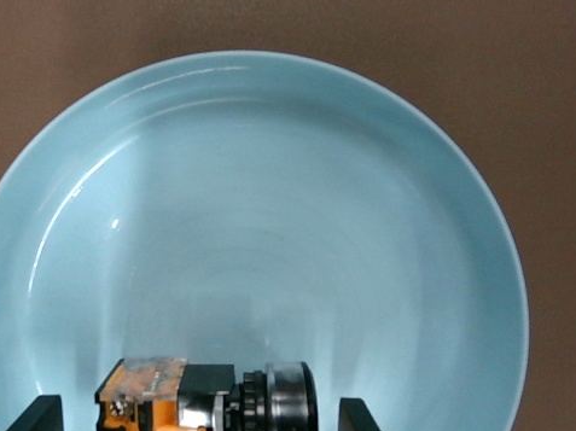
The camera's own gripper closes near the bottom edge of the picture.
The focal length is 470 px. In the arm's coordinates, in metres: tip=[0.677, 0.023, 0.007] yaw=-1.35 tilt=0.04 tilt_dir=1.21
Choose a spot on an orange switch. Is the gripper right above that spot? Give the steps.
Orange switch: at (201, 421)
Where the gripper would land: (200, 423)
Error right in the image ≈ 0.003 m
Error up in the image ≈ 0.015 m
Image right, in the arm's axes = (cos(yaw), sin(yaw)) = (cos(-1.35), sin(-1.35)) = (0.219, -0.976)
Image up, in the arm's axes = (-sin(yaw), cos(yaw)) = (0.976, 0.219)
Move = error right × image right + error up × image up = 0.003 × (0.219, -0.976) + 0.015 × (0.976, 0.219) = (0.015, 0.000) m
New position = tip + move = (0.677, 0.023) + (0.015, 0.000) = (0.692, 0.023) m
Distance to move = √(0.015² + 0.000²) = 0.015 m
Lined up (within 0.02 m)? 0.015 < 0.02, so yes
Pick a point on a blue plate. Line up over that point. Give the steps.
Blue plate: at (238, 193)
Where the gripper would land: (200, 423)
Error right in the image ≈ 0.014 m
Error up in the image ≈ 0.081 m
Image right, in the arm's axes = (cos(yaw), sin(yaw)) = (cos(-1.35), sin(-1.35)) = (0.219, -0.976)
Image up, in the arm's axes = (-sin(yaw), cos(yaw)) = (0.976, 0.219)
Move = error right × image right + error up × image up = 0.014 × (0.219, -0.976) + 0.081 × (0.976, 0.219) = (0.082, 0.004) m
New position = tip + move = (0.677, 0.023) + (0.082, 0.004) = (0.759, 0.027) m
Distance to move = √(0.082² + 0.004²) = 0.082 m
Lined up to begin with (within 0.02 m)? 0.082 ≥ 0.02, so no
